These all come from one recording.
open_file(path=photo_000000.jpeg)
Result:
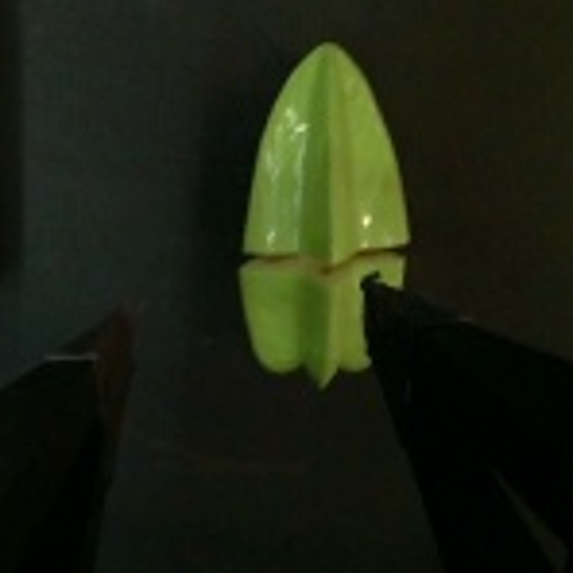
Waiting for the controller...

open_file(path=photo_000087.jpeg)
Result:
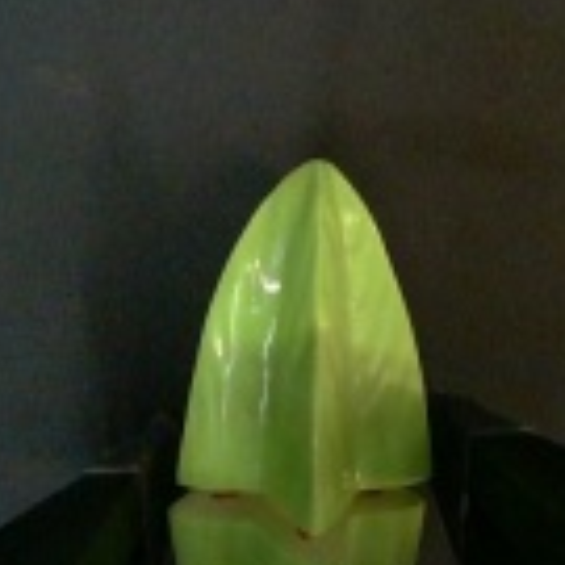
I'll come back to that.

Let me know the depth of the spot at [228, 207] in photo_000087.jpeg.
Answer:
Close to 14.8 centimeters.
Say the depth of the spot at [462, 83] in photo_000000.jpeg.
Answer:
I'd say 22.6 centimeters.
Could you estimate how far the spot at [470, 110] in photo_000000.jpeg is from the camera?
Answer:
Looks like 22.9 centimeters.
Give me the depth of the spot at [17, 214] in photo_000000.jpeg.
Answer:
About 21.5 centimeters from the camera.
